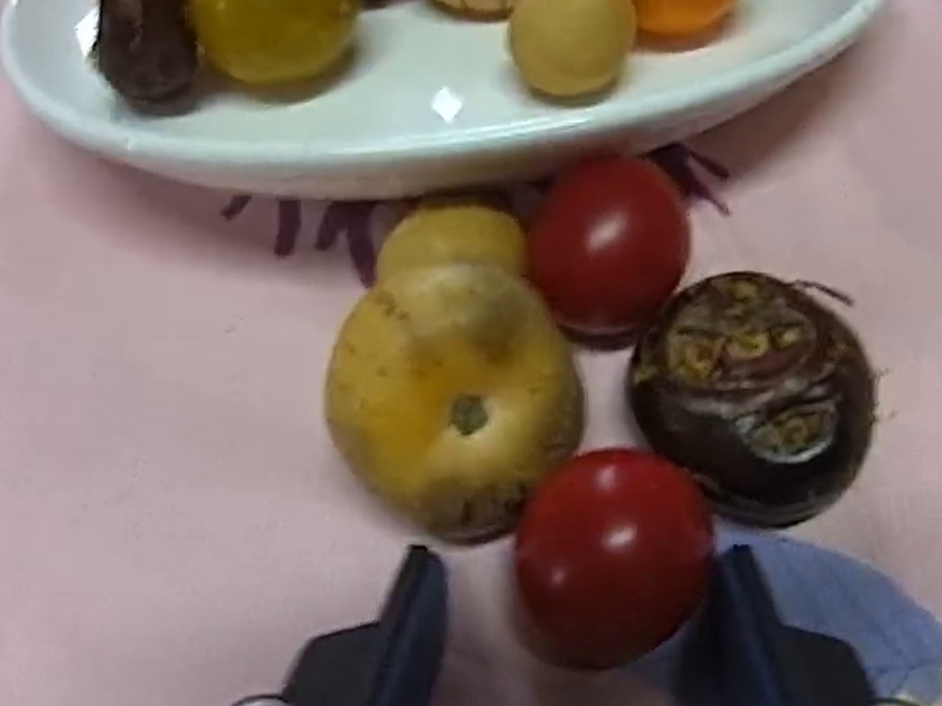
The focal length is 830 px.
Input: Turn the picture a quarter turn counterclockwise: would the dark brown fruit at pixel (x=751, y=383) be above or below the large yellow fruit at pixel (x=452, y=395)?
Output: above
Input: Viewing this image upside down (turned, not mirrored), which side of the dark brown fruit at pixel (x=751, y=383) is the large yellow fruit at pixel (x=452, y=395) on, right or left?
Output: right
